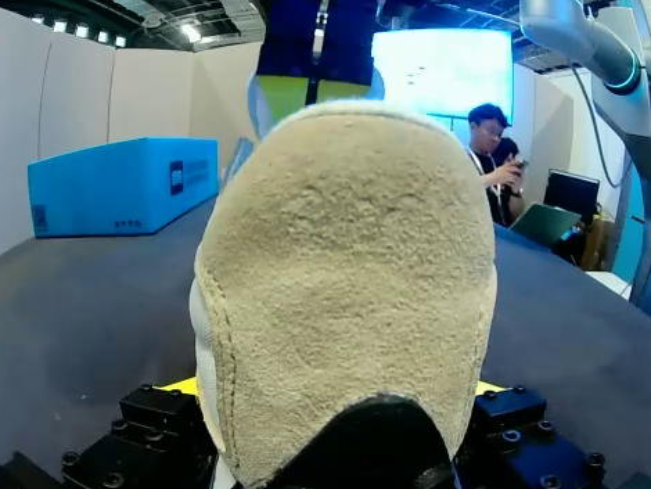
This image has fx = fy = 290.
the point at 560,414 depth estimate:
4.1 in
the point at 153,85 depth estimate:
78.8 in
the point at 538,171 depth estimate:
82.9 in
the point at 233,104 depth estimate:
91.0 in
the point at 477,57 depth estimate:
55.2 in
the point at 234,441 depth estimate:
2.0 in
